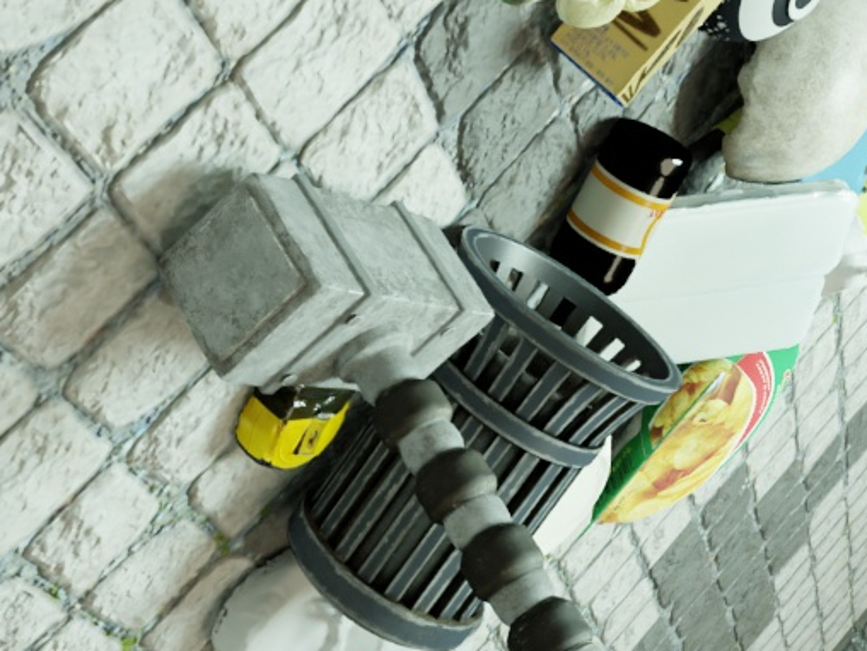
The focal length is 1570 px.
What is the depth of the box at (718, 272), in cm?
119.8
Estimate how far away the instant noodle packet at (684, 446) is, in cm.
137.2
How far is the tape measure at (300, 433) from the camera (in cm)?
92.3
